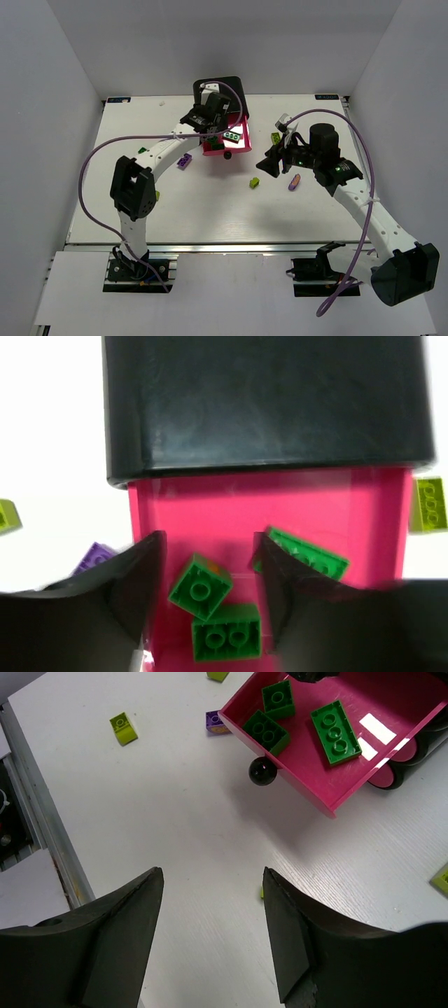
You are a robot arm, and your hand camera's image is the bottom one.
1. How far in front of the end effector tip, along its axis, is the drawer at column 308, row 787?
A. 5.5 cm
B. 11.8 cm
B. 11.8 cm
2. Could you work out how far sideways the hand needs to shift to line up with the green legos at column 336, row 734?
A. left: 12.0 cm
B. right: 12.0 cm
B. right: 12.0 cm
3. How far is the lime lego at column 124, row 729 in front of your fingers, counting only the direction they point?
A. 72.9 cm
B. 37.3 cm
B. 37.3 cm
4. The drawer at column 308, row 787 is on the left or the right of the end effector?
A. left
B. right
B. right
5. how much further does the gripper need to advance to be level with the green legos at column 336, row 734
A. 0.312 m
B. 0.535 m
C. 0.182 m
C. 0.182 m
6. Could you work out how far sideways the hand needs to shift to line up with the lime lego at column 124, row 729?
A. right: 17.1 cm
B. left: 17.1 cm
B. left: 17.1 cm
